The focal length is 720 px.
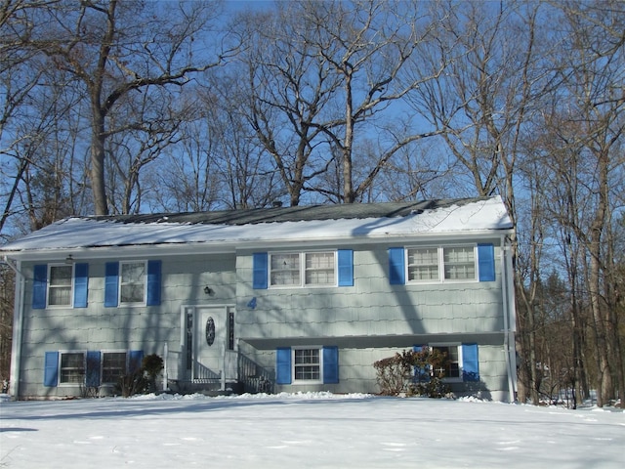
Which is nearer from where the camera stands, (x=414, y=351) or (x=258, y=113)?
(x=414, y=351)

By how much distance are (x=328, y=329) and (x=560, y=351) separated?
90.8ft

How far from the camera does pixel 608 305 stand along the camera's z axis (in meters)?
25.9

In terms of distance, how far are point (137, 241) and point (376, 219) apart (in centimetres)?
607

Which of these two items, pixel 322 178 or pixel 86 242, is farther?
pixel 322 178

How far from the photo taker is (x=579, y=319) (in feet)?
107

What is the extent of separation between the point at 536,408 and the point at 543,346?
1039 inches

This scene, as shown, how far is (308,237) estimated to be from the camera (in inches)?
671

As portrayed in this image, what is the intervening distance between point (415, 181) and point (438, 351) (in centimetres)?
1444

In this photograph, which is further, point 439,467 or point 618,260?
point 618,260

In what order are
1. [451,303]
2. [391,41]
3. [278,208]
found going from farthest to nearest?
[391,41]
[278,208]
[451,303]

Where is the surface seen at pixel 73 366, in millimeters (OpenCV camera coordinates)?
(-6122, 3393, 18359)

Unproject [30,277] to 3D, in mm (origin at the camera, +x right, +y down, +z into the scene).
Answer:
(-7372, 1111, 18734)

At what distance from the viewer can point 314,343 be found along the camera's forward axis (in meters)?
17.5

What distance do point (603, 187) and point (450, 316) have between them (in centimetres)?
989

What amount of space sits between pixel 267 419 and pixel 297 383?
740cm

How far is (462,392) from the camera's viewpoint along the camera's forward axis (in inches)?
655

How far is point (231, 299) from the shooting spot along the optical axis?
712 inches

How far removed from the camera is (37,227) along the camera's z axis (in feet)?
97.3

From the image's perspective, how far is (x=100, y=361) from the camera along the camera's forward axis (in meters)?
18.2

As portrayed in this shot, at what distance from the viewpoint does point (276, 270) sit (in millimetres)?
17516

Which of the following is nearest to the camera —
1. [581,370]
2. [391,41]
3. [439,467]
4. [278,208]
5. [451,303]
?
[439,467]

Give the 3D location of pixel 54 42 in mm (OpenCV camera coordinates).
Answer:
(-4938, -3668, 13688)
